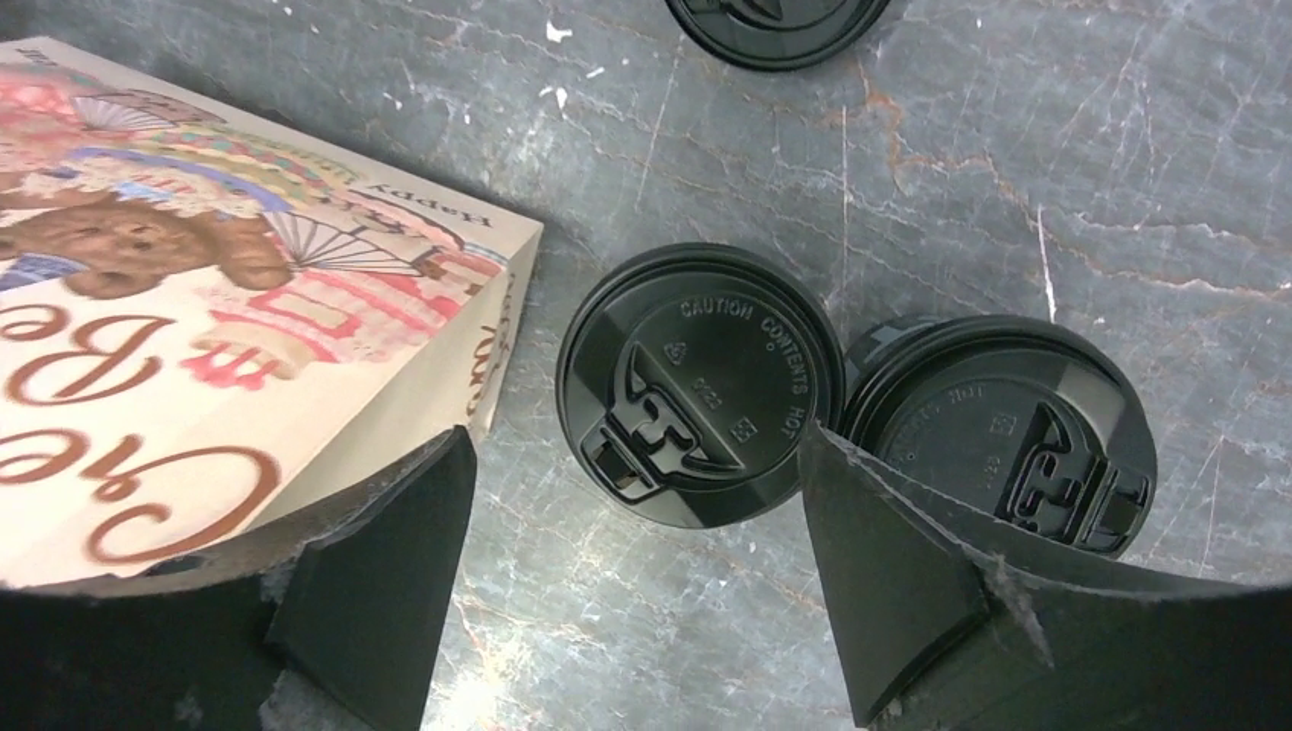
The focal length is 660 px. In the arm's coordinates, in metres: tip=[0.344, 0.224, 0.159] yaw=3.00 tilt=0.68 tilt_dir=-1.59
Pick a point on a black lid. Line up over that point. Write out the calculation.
Black lid: pixel (701, 358)
Going straight down, the gripper lands at: (653, 390)
Error right in the picture ≈ 0.015 m
Error up in the picture ≈ 0.010 m
Picture right, in the arm's axes = (cos(yaw), sin(yaw)) = (cos(3.00), sin(3.00)) = (-0.990, 0.141)
Picture up, in the arm's axes = (-sin(yaw), cos(yaw)) = (-0.141, -0.990)
Move = error right * picture right + error up * picture up = 0.015 * (-0.990, 0.141) + 0.010 * (-0.141, -0.990) = (-0.016, -0.008) m
Goal = tip + move = (0.344, 0.224) + (-0.016, -0.008) = (0.328, 0.216) m
Distance to move = sqrt((-0.016)^2 + (-0.008)^2) = 0.018 m
Already lined up (within 0.02 m)? 0.018 < 0.02, so yes
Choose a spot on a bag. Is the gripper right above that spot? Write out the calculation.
Bag: pixel (262, 293)
Going straight down, the gripper lands at: (653, 390)
Error right in the picture ≈ -0.098 m
Error up in the picture ≈ 0.031 m
Picture right, in the arm's axes = (cos(yaw), sin(yaw)) = (cos(3.00), sin(3.00)) = (-0.990, 0.141)
Picture up, in the arm's axes = (-sin(yaw), cos(yaw)) = (-0.141, -0.990)
Move = error right * picture right + error up * picture up = -0.098 * (-0.990, 0.141) + 0.031 * (-0.141, -0.990) = (0.093, -0.045) m
Goal = tip + move = (0.344, 0.224) + (0.093, -0.045) = (0.437, 0.179) m
Distance to move = sqrt(0.093^2 + (-0.045)^2) = 0.103 m
Lined up (within 0.02 m)? 0.103 >= 0.02, so no
